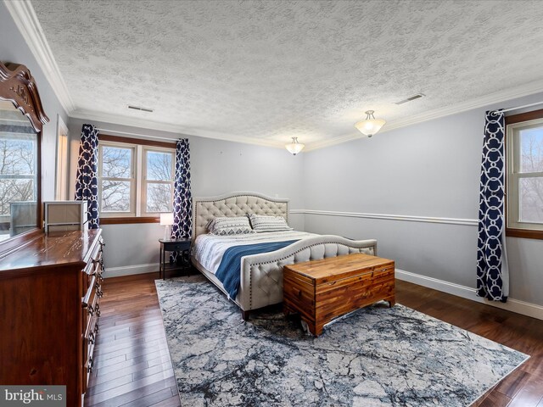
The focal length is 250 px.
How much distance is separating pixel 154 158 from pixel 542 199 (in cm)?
544

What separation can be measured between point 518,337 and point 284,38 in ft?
11.6

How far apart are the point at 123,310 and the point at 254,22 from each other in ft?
10.6

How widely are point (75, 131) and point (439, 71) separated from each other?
484 centimetres

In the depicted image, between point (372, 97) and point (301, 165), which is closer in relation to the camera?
point (372, 97)

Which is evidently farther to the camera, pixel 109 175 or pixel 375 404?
pixel 109 175

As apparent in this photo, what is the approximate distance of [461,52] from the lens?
2.19m

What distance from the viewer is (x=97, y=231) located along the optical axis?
7.63 feet

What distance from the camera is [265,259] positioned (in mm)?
2711

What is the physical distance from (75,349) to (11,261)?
21.3 inches

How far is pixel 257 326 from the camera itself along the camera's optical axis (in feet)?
8.30

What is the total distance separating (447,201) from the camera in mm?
3510

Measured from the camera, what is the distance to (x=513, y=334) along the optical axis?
244 centimetres

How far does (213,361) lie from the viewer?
6.49ft

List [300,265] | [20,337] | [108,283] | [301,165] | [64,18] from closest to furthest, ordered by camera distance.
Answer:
[20,337]
[64,18]
[300,265]
[108,283]
[301,165]

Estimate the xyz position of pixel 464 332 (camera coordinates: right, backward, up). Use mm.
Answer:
(1920, -2443, -1287)

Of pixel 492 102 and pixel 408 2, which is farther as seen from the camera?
pixel 492 102

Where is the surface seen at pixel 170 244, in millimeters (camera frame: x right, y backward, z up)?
(-1613, -3908, -655)

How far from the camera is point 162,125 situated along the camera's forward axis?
428 centimetres

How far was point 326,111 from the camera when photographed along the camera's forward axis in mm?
3627

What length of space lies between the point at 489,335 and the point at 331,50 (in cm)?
311

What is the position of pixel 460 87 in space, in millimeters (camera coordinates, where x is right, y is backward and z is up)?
(2210, -2875, 1356)

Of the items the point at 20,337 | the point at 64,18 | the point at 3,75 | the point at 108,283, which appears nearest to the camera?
the point at 20,337
